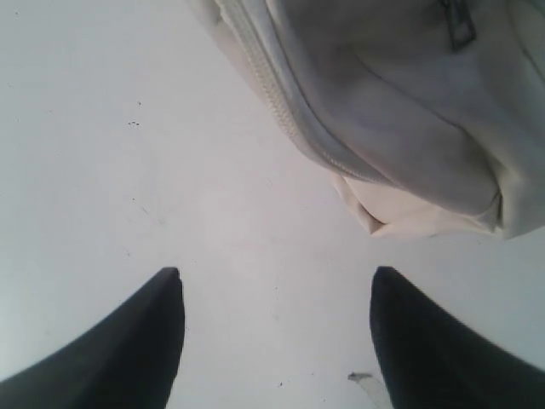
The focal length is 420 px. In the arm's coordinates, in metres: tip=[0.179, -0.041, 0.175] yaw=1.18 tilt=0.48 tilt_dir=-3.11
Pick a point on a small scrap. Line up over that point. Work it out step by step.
Small scrap: at (366, 384)
Where the gripper would land: (326, 251)
Gap right in the picture ≈ 0.025 m
Gap up in the picture ≈ -0.085 m
Picture right, in the arm's axes = (cos(yaw), sin(yaw)) = (cos(1.18), sin(1.18)) = (0.381, 0.925)
Picture up, in the arm's axes = (-sin(yaw), cos(yaw)) = (-0.925, 0.381)
Move = gap right × picture right + gap up × picture up = 0.025 × (0.381, 0.925) + (-0.085) × (-0.925, 0.381) = (0.088, -0.009) m
Target = tip + move = (0.179, -0.041) + (0.088, -0.009) = (0.267, -0.050) m
Length of the move = √(0.088² + (-0.009)²) = 0.088 m
Lined up to begin with (within 0.02 m)? 0.088 ≥ 0.02, so no
